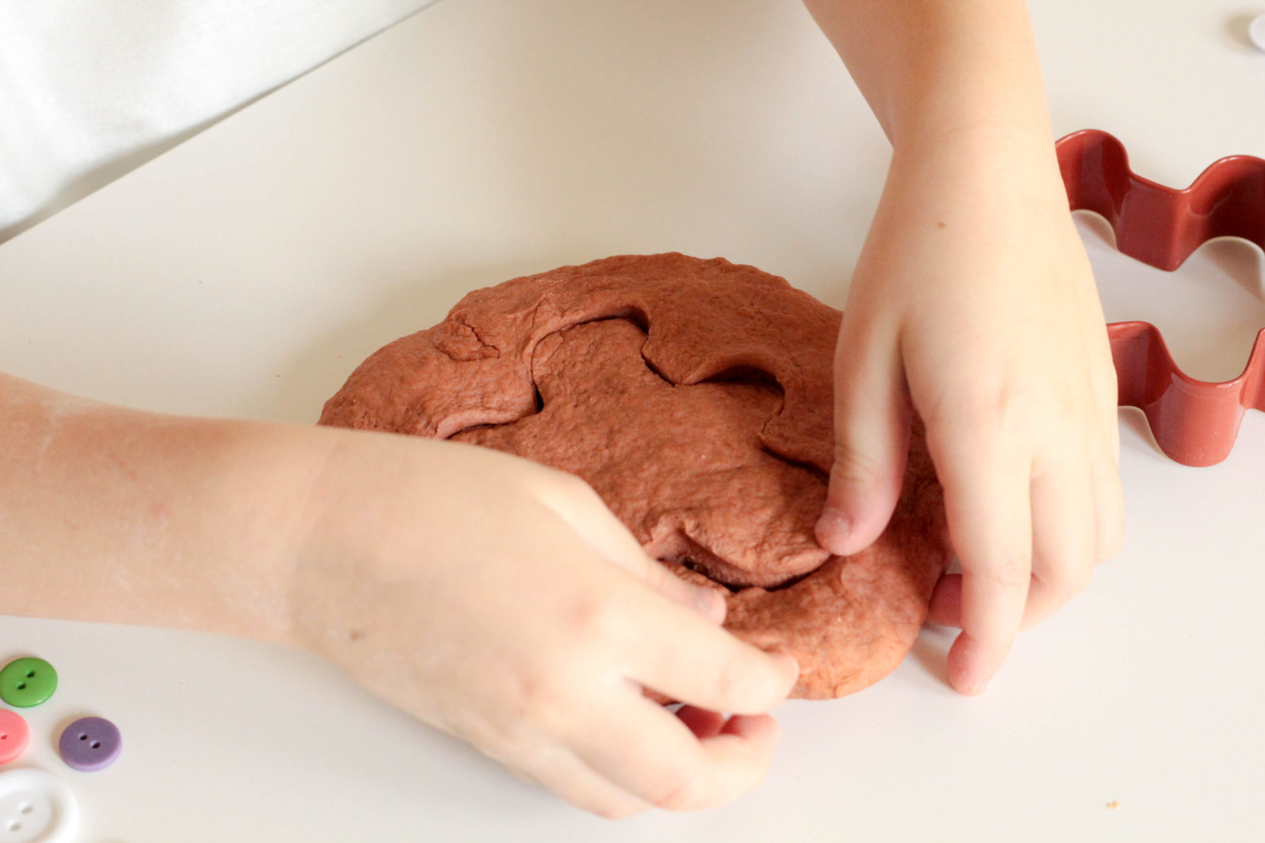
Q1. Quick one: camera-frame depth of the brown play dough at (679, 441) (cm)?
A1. Approximately 35.8 cm.

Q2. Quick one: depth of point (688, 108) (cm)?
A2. Approximately 48.0 cm.

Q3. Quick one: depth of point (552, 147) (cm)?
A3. Approximately 46.9 cm.

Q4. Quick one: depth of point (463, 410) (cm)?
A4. Approximately 37.0 cm.

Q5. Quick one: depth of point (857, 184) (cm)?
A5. Approximately 45.4 cm.

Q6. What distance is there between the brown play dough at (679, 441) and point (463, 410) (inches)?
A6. approx 2.0 in

